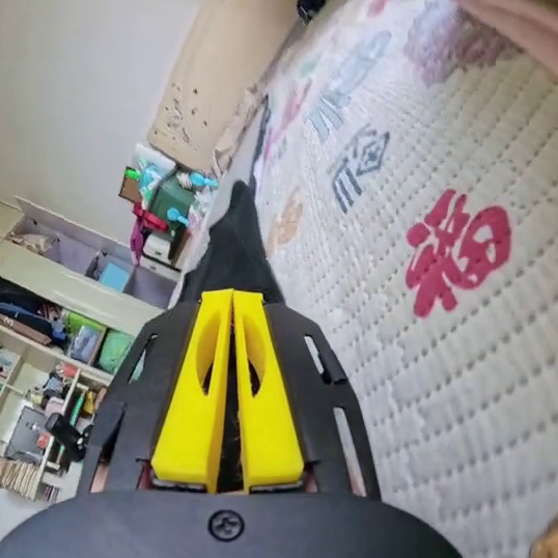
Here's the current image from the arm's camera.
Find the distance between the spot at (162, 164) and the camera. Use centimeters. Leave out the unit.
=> 238
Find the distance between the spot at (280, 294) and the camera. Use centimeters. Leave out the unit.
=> 33
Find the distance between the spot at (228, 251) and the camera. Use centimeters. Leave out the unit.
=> 54
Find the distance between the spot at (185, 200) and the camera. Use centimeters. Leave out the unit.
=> 233
